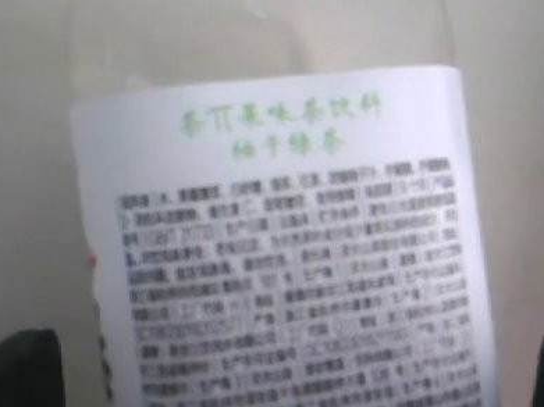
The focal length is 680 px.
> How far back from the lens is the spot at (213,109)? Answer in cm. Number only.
8.8
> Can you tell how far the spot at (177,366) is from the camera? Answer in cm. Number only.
9.0
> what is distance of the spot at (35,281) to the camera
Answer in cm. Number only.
14.5
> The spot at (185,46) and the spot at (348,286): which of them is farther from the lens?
spot at (185,46)
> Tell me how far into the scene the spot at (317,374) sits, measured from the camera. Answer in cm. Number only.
9.1
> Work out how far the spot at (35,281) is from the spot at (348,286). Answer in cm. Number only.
8.0
